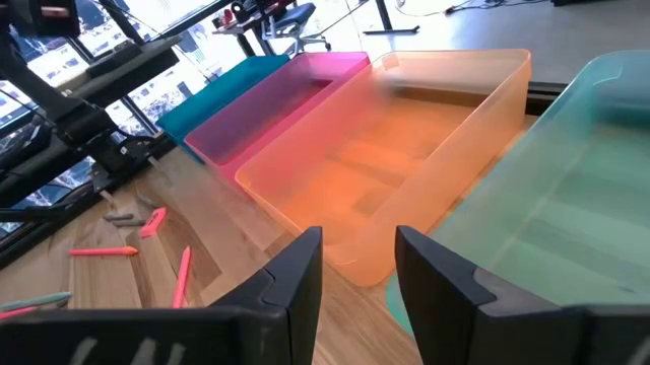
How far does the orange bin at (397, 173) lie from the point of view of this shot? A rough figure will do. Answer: Looks like 34 cm.
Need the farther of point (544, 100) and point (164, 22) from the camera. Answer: I think point (164, 22).
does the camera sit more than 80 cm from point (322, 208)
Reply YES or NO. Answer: NO
